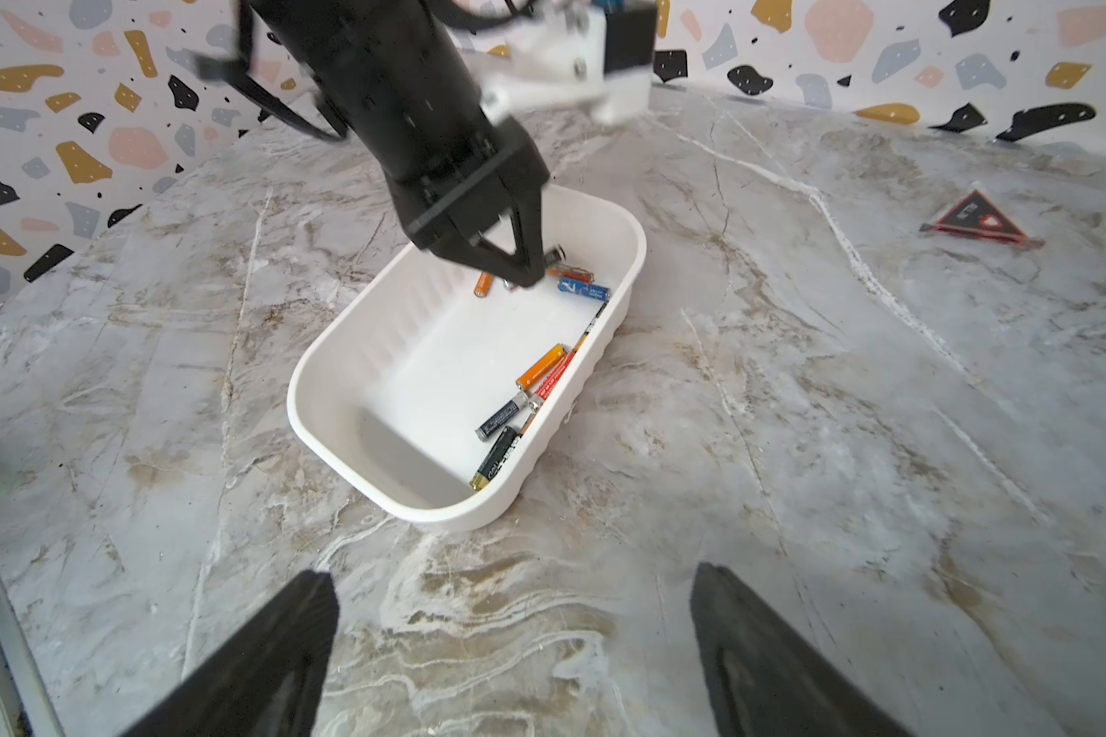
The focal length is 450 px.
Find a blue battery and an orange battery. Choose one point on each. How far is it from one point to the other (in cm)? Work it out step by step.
Blue battery: pixel (576, 287), depth: about 36.5 cm
Orange battery: pixel (554, 353), depth: about 32.9 cm
Difference across the image: about 5.3 cm
Depth difference = 36.5 - 32.9 = 3.6 cm
Straight-line distance = sqrt(difference across the image^2 + depth difference^2) = sqrt(5.3^2 + 3.6^2) = 6.4 cm
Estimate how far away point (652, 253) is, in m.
0.38
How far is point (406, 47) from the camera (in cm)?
16.9
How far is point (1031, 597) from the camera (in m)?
0.22
